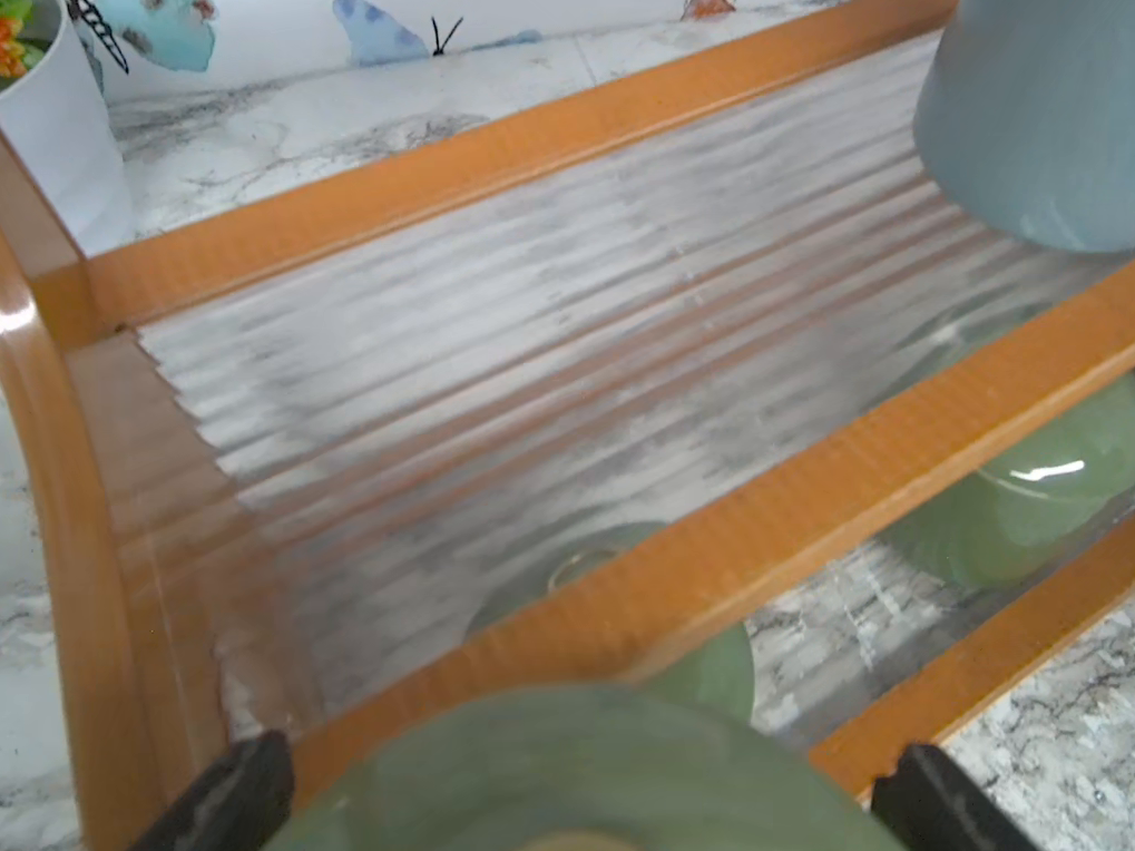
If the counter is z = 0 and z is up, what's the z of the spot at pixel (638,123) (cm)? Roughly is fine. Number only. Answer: 16
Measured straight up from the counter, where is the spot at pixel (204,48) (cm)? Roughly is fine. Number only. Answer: 3
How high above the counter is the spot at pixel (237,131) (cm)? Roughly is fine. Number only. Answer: 0
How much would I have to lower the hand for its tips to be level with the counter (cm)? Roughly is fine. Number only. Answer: 19
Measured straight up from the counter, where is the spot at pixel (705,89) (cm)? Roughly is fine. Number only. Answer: 16
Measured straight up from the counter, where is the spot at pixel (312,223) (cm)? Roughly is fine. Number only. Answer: 16
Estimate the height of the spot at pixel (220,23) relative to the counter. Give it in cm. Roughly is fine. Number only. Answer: 4
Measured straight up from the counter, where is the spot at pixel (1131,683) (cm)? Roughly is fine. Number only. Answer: 0
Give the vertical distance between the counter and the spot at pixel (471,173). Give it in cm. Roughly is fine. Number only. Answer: 16
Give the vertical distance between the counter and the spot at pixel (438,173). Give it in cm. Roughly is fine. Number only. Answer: 16
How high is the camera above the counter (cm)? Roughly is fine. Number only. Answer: 30
